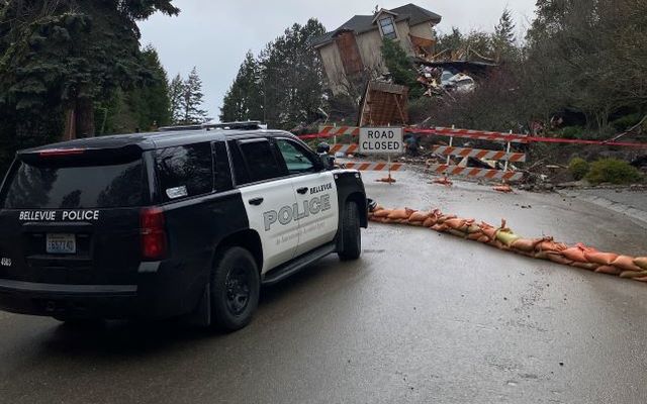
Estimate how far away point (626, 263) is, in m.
7.625
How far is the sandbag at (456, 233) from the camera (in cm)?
983.6
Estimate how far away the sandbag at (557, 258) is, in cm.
825.0
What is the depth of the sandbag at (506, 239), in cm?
896.1
